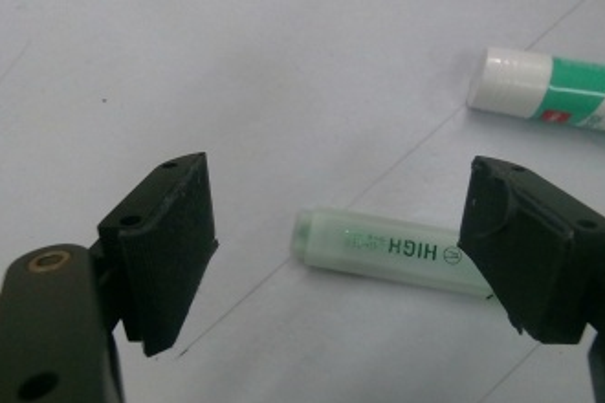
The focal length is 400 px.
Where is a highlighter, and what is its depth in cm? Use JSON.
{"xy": [382, 251], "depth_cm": 15.8}
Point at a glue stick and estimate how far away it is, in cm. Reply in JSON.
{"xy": [593, 90], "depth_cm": 15.3}
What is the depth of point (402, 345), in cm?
16.3
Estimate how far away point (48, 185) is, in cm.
19.6
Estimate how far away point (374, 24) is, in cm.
19.7
